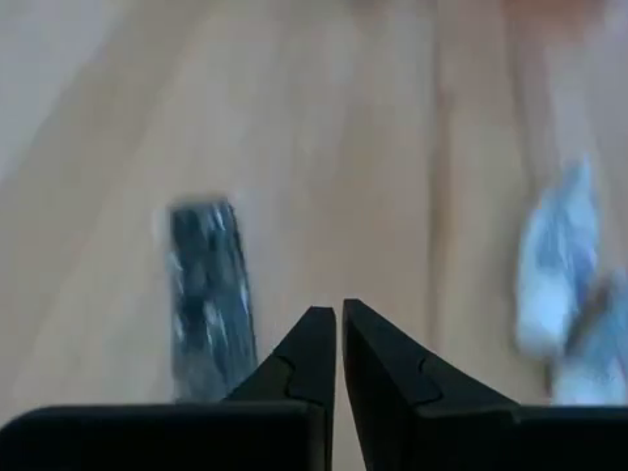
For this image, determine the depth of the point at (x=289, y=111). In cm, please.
22.2 centimetres
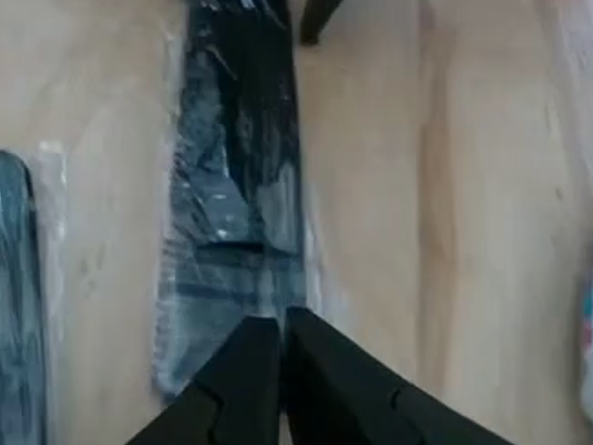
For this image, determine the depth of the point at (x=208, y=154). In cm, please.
12.9 centimetres
